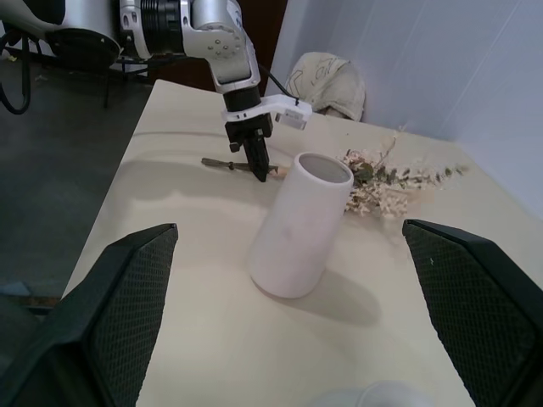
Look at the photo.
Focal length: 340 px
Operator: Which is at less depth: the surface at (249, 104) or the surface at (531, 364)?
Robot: surface at (531, 364)
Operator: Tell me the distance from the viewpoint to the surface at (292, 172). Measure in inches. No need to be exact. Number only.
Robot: 11
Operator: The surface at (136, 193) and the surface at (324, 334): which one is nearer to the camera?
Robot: surface at (324, 334)
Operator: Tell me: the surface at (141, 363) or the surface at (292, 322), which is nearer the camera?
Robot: surface at (141, 363)
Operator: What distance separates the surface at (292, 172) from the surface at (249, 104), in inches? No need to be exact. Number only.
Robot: 7
